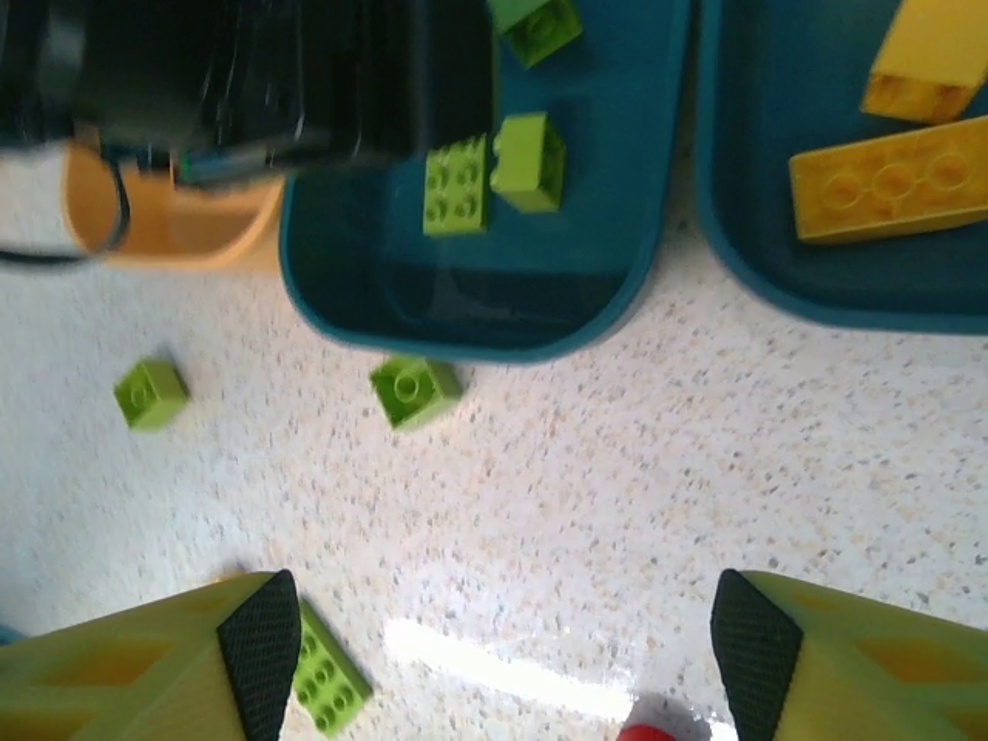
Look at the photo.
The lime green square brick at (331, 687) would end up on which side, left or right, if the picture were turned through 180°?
right
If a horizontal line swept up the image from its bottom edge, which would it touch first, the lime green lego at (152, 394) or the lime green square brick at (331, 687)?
the lime green square brick
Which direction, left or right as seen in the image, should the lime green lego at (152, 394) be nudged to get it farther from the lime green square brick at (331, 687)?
left
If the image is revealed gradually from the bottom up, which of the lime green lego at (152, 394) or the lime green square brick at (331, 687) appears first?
the lime green square brick
